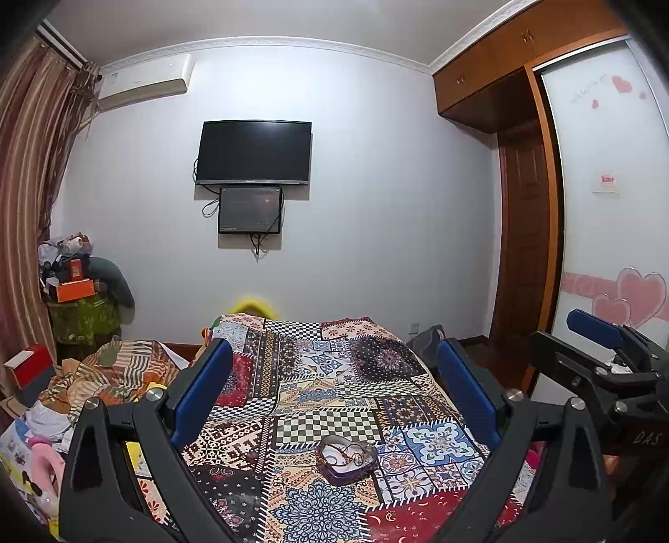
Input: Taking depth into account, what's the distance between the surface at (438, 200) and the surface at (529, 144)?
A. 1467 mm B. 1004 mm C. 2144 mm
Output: B
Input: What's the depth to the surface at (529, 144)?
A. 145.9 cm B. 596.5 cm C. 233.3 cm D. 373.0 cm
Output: A
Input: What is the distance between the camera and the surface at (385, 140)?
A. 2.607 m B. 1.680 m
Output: B
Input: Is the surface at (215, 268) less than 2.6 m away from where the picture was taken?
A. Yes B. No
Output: A
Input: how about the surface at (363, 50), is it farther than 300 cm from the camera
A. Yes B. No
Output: B
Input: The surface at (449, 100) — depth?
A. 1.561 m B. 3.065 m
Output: A
